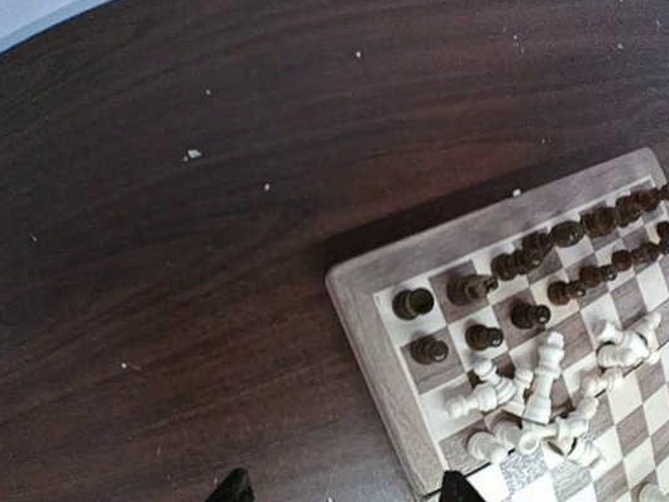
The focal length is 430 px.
<question>What's the camera's distance to the surface at [172, 17]?
[A] 16 centimeters
[B] 29 centimeters</question>
<answer>B</answer>
<question>What's the distance from my viewpoint to the surface at [67, 392]?
[A] 3 centimeters
[B] 12 centimeters
[C] 23 centimeters
[D] 6 centimeters</question>
<answer>C</answer>
<question>how far between the surface at [644, 424] and the surface at [67, 392]
[A] 40 centimeters
[B] 9 centimeters
[C] 19 centimeters</question>
<answer>A</answer>
<question>I want to know how far the surface at [502, 315] is from the camera.
[A] 24 centimeters
[B] 16 centimeters
[C] 35 centimeters</question>
<answer>A</answer>
